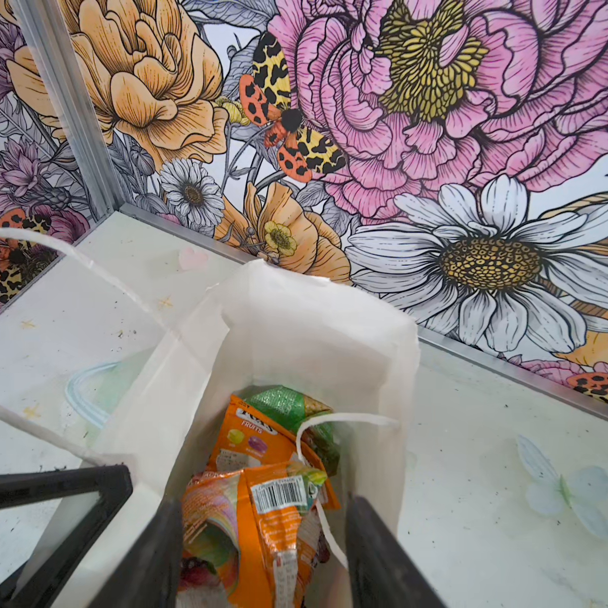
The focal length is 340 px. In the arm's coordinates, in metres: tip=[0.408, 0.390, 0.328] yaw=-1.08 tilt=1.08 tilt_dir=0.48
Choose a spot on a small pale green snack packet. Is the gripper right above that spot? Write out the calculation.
Small pale green snack packet: pixel (289, 406)
Where the gripper would land: (255, 550)
Gap right in the picture ~ 0.028 m
Gap up in the picture ~ 0.094 m
Picture right, in the arm's axes = (cos(yaw), sin(yaw)) = (cos(-1.08), sin(-1.08)) = (0.471, -0.882)
Picture up, in the arm's axes = (-sin(yaw), cos(yaw)) = (0.882, 0.471)
Move = gap right * picture right + gap up * picture up = 0.028 * (0.471, -0.882) + 0.094 * (0.882, 0.471) = (0.096, 0.020) m
Goal = tip + move = (0.408, 0.390) + (0.096, 0.020) = (0.504, 0.410) m
Length of the move = sqrt(0.096**2 + 0.020**2) = 0.098 m
Lined up (within 0.02 m)? 0.098 >= 0.02, so no
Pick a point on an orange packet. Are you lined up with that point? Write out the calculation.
Orange packet: pixel (255, 442)
Where the gripper would land: (255, 550)
Gap right in the picture ~ 0.000 m
Gap up in the picture ~ 0.068 m
Picture right, in the arm's axes = (cos(yaw), sin(yaw)) = (cos(-1.08), sin(-1.08)) = (0.471, -0.882)
Picture up, in the arm's axes = (-sin(yaw), cos(yaw)) = (0.882, 0.471)
Move = gap right * picture right + gap up * picture up = 0.000 * (0.471, -0.882) + 0.068 * (0.882, 0.471) = (0.060, 0.032) m
Goal = tip + move = (0.408, 0.390) + (0.060, 0.032) = (0.468, 0.422) m
Length of the move = sqrt(0.060**2 + 0.032**2) = 0.068 m
Lined up (within 0.02 m)? 0.068 >= 0.02, so no
